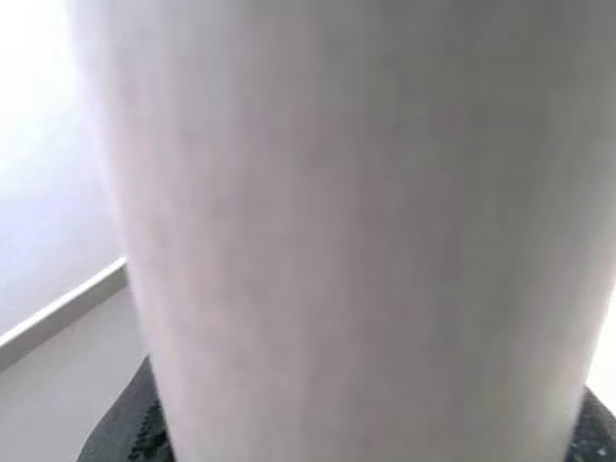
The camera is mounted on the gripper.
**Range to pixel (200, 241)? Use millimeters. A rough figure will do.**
46

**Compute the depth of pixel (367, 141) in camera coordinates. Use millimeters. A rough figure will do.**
41

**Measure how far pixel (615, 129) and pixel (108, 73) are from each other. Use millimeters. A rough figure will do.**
41

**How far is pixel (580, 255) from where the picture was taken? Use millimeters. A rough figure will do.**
49

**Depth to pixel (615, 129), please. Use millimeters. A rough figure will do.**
45

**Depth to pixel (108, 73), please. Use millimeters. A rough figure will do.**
44

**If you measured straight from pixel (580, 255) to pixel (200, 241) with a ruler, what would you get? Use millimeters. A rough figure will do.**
33

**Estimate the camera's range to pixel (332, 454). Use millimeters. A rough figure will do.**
54

